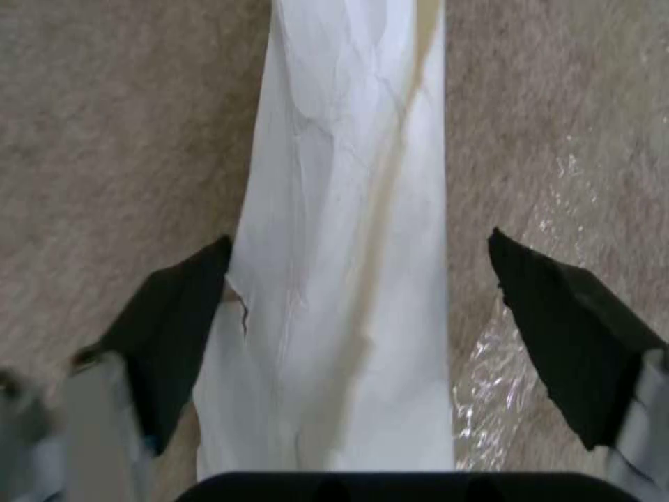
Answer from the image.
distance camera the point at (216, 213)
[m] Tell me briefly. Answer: It's about 0.131 meters away.
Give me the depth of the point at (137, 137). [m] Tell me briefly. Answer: It's roughly 0.123 meters from the lens.
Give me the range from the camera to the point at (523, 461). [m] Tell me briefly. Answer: 0.169 meters or so.
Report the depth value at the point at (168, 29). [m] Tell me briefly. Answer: Its depth is about 0.127 meters.
